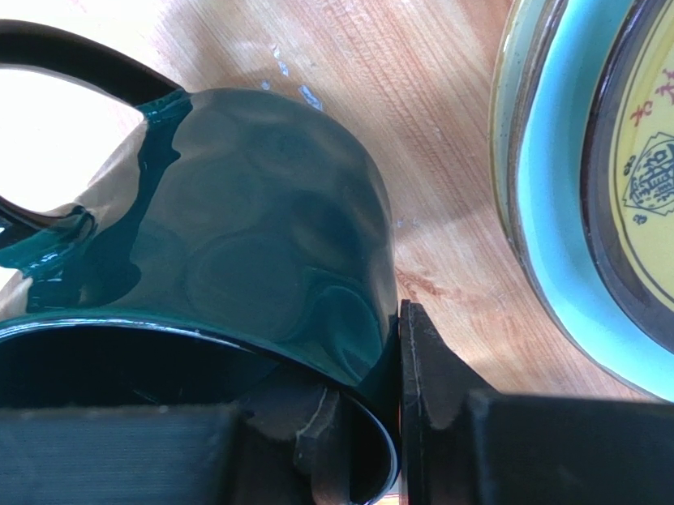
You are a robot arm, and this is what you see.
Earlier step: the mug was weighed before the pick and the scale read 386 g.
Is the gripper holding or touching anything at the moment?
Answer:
Yes, its dark fingers are at the rim of a dark teal mug, with one inside and one outside.
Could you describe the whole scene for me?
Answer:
A glossy dark teal mug with a handle sits between the black fingers of a gripper, over a light wood-grain surface. On the right, partly out of view, are round items with a turquoise ring and a yellow centre bearing red and dark markings. Bright light falls on the surface at the upper left.
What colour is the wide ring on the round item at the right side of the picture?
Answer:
Light turquoise blue
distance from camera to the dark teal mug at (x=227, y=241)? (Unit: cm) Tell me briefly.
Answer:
Roughly 9.5 centimeters from the viewpoint.
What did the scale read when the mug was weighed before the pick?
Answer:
The scale read 386 g.
